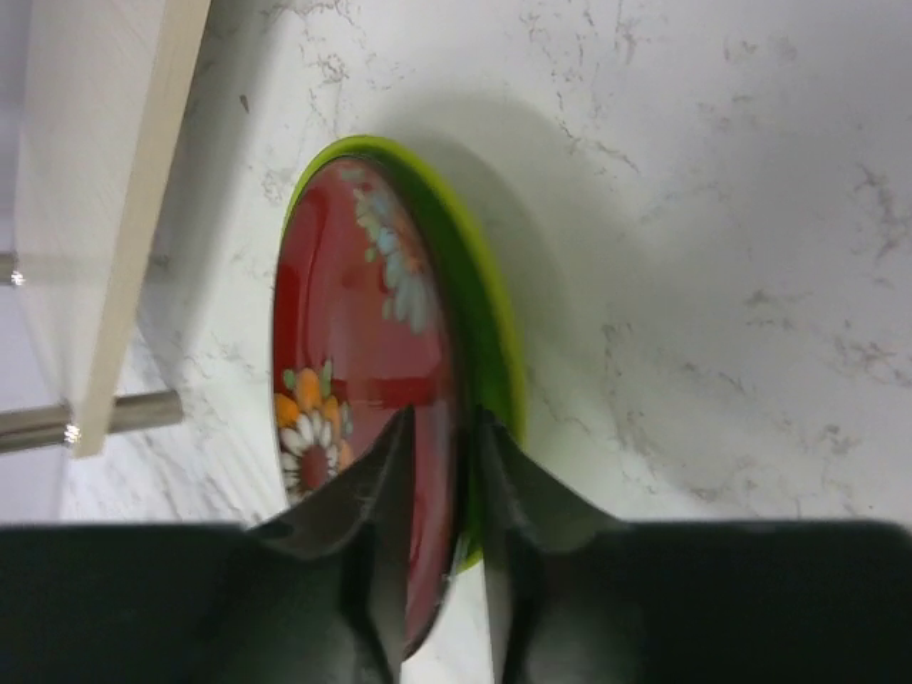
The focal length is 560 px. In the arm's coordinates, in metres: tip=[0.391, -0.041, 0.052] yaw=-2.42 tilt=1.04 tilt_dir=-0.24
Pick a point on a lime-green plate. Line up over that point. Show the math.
Lime-green plate: pixel (486, 338)
Where the gripper would land: (499, 408)
Offset right in the image ≈ -0.004 m
Offset up in the image ≈ 0.021 m
Image right, in the arm's axes = (cos(yaw), sin(yaw)) = (cos(-2.42), sin(-2.42)) = (-0.751, -0.661)
Image up, in the arm's axes = (-sin(yaw), cos(yaw)) = (0.661, -0.751)
Move = offset right * image right + offset up * image up = -0.004 * (-0.751, -0.661) + 0.021 * (0.661, -0.751) = (0.017, -0.013) m
New position = tip + move = (0.391, -0.041) + (0.017, -0.013) = (0.408, -0.054) m
Distance to move = sqrt(0.017^2 + (-0.013)^2) = 0.021 m
Lined up before moving (within 0.02 m)? 0.021 >= 0.02, so no
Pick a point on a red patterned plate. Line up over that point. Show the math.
Red patterned plate: pixel (359, 331)
Where the gripper would land: (499, 408)
Offset right in the image ≈ -0.064 m
Offset up in the image ≈ 0.021 m
Image right, in the arm's axes = (cos(yaw), sin(yaw)) = (cos(-2.42), sin(-2.42)) = (-0.751, -0.661)
Image up, in the arm's axes = (-sin(yaw), cos(yaw)) = (0.661, -0.751)
Move = offset right * image right + offset up * image up = -0.064 * (-0.751, -0.661) + 0.021 * (0.661, -0.751) = (0.062, 0.027) m
New position = tip + move = (0.391, -0.041) + (0.062, 0.027) = (0.453, -0.014) m
Distance to move = sqrt(0.062^2 + 0.027^2) = 0.068 m
Lined up before moving (within 0.02 m)? 0.068 >= 0.02, so no
